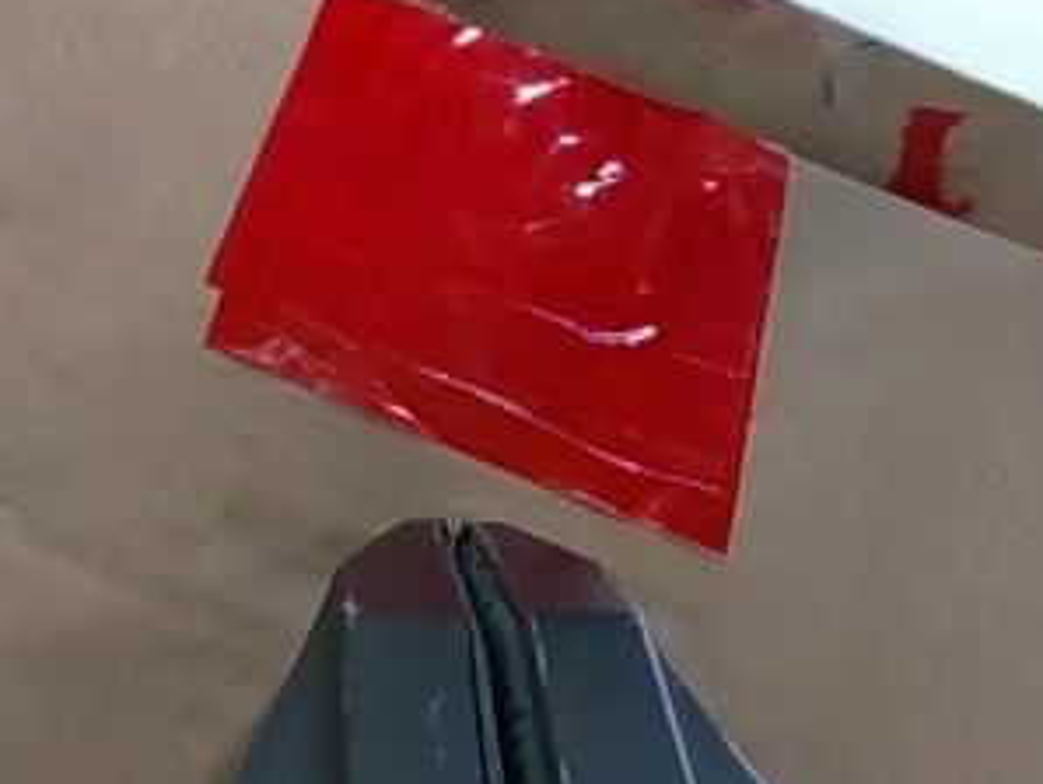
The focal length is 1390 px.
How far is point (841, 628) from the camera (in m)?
0.111
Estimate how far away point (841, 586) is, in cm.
11.3
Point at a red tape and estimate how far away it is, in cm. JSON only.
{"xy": [491, 250], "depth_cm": 12.0}
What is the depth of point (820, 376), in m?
0.122
